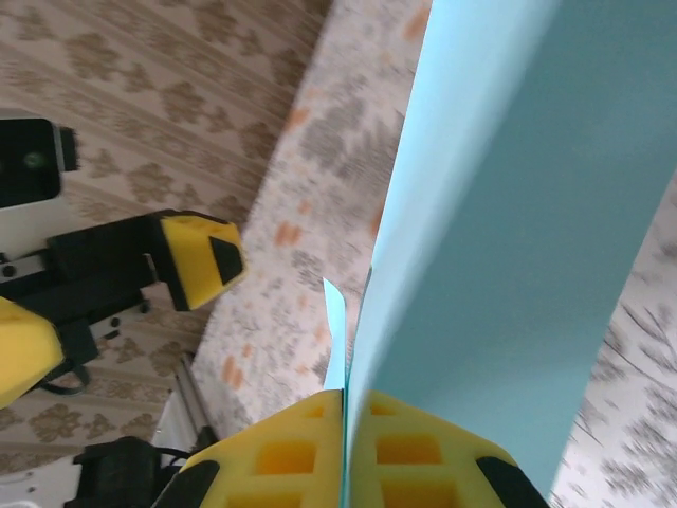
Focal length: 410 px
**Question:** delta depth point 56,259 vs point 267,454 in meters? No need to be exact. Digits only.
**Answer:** 0.14

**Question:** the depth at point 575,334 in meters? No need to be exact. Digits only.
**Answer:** 0.16

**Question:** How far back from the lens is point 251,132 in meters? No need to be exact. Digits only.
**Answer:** 0.74

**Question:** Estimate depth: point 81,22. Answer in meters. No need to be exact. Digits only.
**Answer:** 0.58

